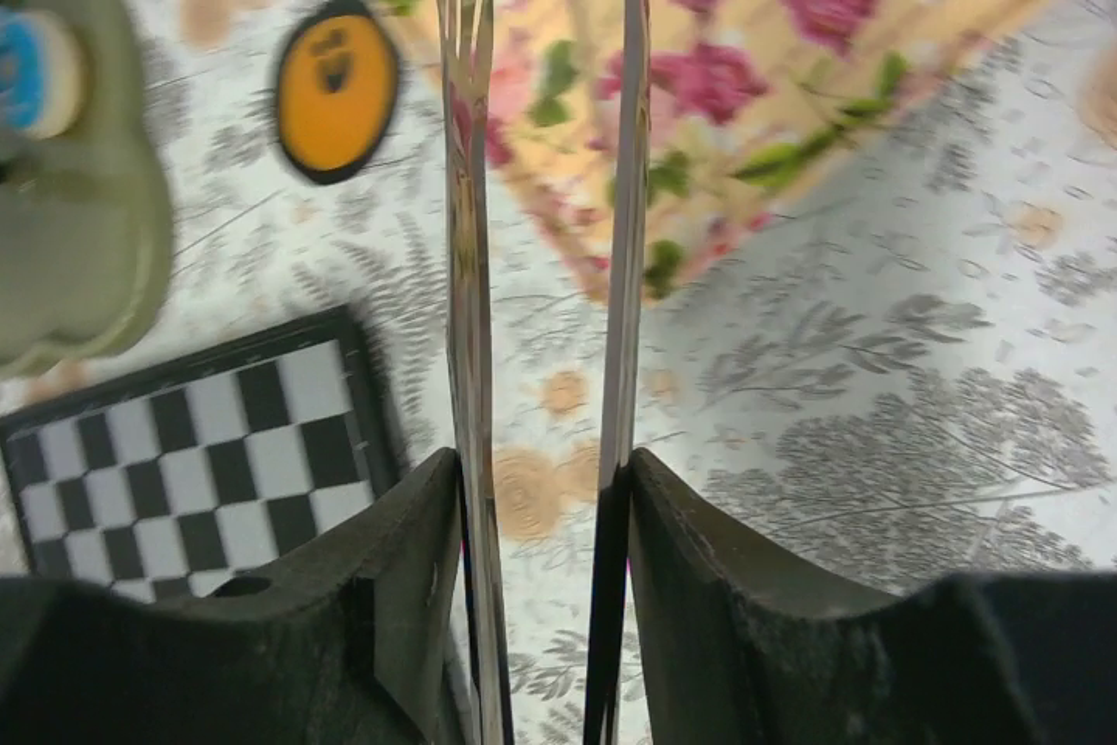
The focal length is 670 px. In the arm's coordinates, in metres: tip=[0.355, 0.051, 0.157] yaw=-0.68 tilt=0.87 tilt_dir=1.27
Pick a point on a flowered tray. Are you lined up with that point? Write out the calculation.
Flowered tray: at (784, 76)
Spot straight below the gripper: (686, 395)
Offset right in the image ~ 0.037 m
Offset up in the image ~ 0.123 m
Image right, in the arm's axes = (cos(yaw), sin(yaw)) = (cos(-0.68), sin(-0.68)) = (0.778, -0.629)
Image up, in the arm's axes = (-sin(yaw), cos(yaw)) = (0.629, 0.778)
Move = offset right * image right + offset up * image up = 0.037 * (0.778, -0.629) + 0.123 * (0.629, 0.778) = (0.106, 0.072) m
Target = tip + move = (0.355, 0.051) + (0.106, 0.072) = (0.461, 0.123) m
Length of the move = sqrt(0.106**2 + 0.072**2) = 0.128 m
Lined up (within 0.02 m)? 0.128 >= 0.02, so no
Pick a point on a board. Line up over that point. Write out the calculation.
Board: at (194, 464)
Spot straight below the gripper: (686, 395)
Offset right in the image ~ -0.270 m
Offset up in the image ~ -0.048 m
Image right, in the arm's axes = (cos(yaw), sin(yaw)) = (cos(-0.68), sin(-0.68)) = (0.778, -0.629)
Image up, in the arm's axes = (-sin(yaw), cos(yaw)) = (0.629, 0.778)
Move = offset right * image right + offset up * image up = -0.270 * (0.778, -0.629) + (-0.048) * (0.629, 0.778) = (-0.240, 0.132) m
Target = tip + move = (0.355, 0.051) + (-0.240, 0.132) = (0.115, 0.183) m
Length of the move = sqrt((-0.240)**2 + 0.132**2) = 0.274 m
Lined up already (within 0.02 m)? 0.274 >= 0.02, so no
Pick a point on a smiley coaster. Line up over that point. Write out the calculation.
Smiley coaster: at (335, 78)
Spot straight below the gripper: (686, 395)
Offset right in the image ~ -0.174 m
Offset up in the image ~ 0.152 m
Image right, in the arm's axes = (cos(yaw), sin(yaw)) = (cos(-0.68), sin(-0.68)) = (0.778, -0.629)
Image up, in the arm's axes = (-sin(yaw), cos(yaw)) = (0.629, 0.778)
Move = offset right * image right + offset up * image up = -0.174 * (0.778, -0.629) + 0.152 * (0.629, 0.778) = (-0.040, 0.228) m
Target = tip + move = (0.355, 0.051) + (-0.040, 0.228) = (0.315, 0.279) m
Length of the move = sqrt((-0.040)**2 + 0.228**2) = 0.231 m
Lined up already (within 0.02 m)? 0.231 >= 0.02, so no
